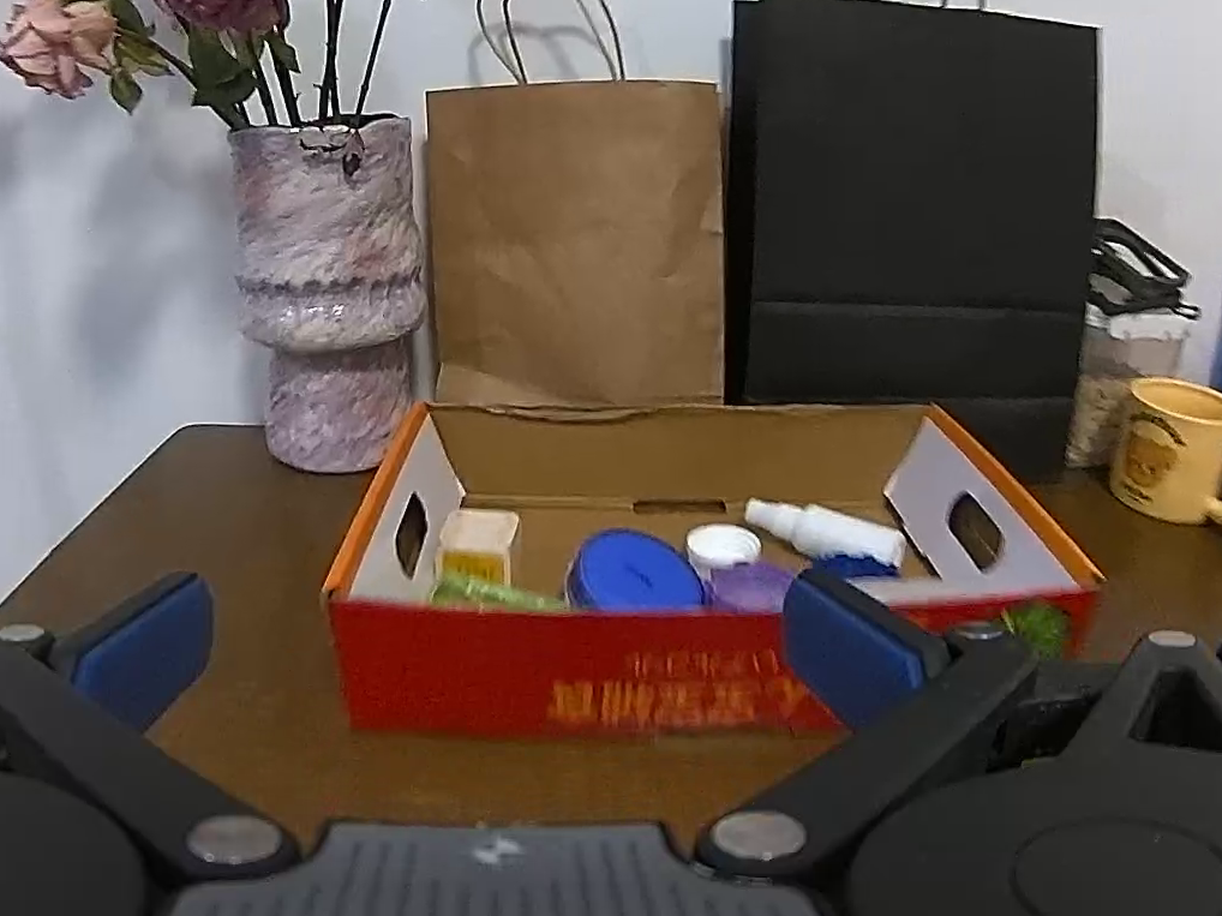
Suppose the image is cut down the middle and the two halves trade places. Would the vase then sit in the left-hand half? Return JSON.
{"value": "no"}

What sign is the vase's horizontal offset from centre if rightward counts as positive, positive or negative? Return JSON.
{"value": "negative"}

